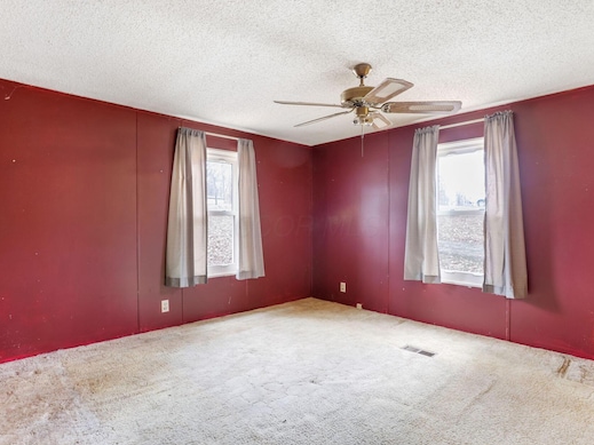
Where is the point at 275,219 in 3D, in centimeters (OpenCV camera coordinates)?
(-29, -5, 482)

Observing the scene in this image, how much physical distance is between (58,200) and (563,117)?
4.51 metres

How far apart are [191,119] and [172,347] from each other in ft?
8.02

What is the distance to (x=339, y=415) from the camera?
2063 mm

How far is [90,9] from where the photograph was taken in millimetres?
1947

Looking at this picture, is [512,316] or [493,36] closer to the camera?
[493,36]

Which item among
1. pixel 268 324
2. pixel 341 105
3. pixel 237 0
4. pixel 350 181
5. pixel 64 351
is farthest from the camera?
pixel 350 181

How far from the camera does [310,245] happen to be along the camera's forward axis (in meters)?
5.24

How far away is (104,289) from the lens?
3376 millimetres

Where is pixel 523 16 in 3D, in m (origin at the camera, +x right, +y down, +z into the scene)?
(1.28, -1.16, 1.93)

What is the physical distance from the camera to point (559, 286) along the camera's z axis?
2.99m

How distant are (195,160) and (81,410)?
101 inches

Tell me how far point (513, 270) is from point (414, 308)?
1225mm

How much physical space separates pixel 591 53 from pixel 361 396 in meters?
2.81

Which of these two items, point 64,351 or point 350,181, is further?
point 350,181

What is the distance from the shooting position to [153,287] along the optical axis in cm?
369

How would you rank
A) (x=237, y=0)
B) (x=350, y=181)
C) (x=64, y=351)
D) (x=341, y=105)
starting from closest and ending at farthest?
(x=237, y=0) < (x=341, y=105) < (x=64, y=351) < (x=350, y=181)

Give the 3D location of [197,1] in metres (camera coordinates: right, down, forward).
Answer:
(-0.52, -1.17, 1.86)

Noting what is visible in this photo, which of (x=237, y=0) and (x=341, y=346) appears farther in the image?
(x=341, y=346)

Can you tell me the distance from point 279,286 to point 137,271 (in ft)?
6.30

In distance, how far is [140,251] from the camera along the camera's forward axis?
3609mm

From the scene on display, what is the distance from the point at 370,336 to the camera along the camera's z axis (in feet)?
11.4

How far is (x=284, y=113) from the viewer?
3.71 m
